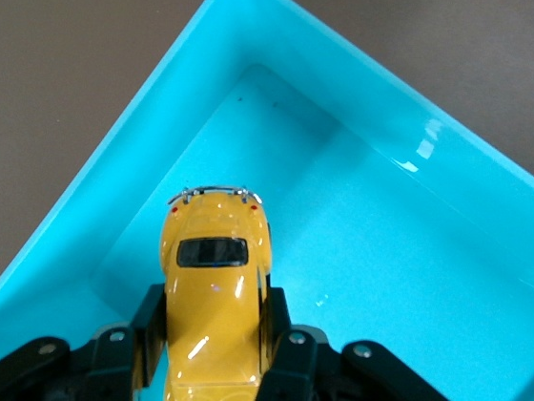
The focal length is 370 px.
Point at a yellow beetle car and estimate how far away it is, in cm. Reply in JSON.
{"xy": [216, 238], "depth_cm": 14.2}
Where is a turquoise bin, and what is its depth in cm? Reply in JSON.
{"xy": [409, 228], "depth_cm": 26.4}
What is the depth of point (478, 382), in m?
0.257
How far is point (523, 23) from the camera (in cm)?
25.5
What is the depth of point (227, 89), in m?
0.278
